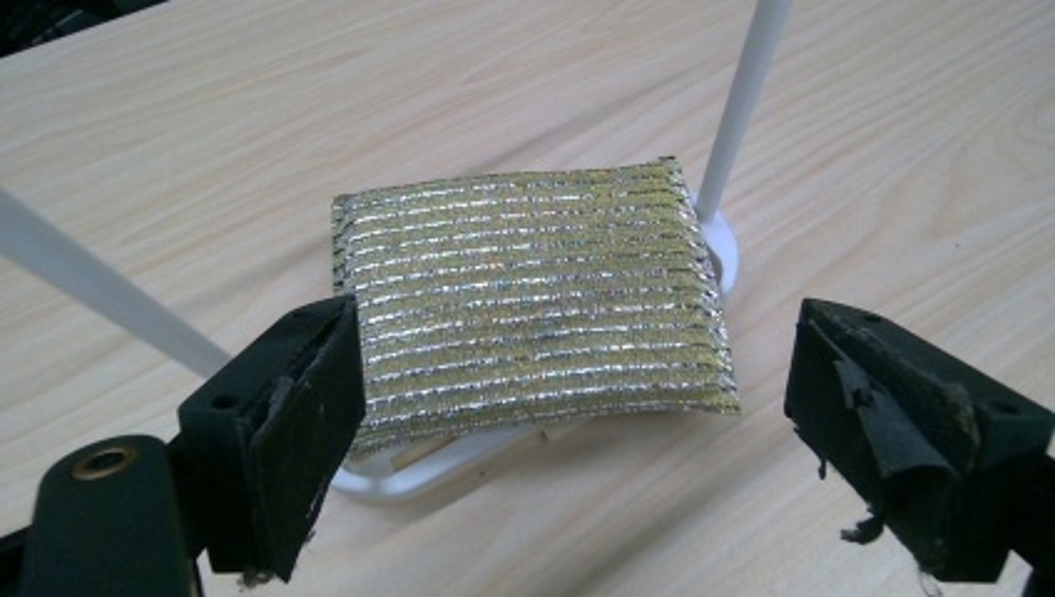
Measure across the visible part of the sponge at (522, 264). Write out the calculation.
True span: about 8.5 cm
Endpoints: (511, 173), (542, 420)
Apparent span = sqrt((542 - 511)^2 + (420 - 173)^2) = 249 px
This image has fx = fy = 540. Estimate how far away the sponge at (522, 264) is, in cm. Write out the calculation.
Depth = focal length * true span / apparent span = 540 * 8.5 / 249 = 18.4 cm
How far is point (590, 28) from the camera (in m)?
0.291
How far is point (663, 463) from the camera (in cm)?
18.2
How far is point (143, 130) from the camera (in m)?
0.274
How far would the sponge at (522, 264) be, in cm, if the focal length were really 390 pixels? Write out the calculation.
Depth = focal length * true span / apparent span = 390 * 8.5 / 249 = 13.3 cm
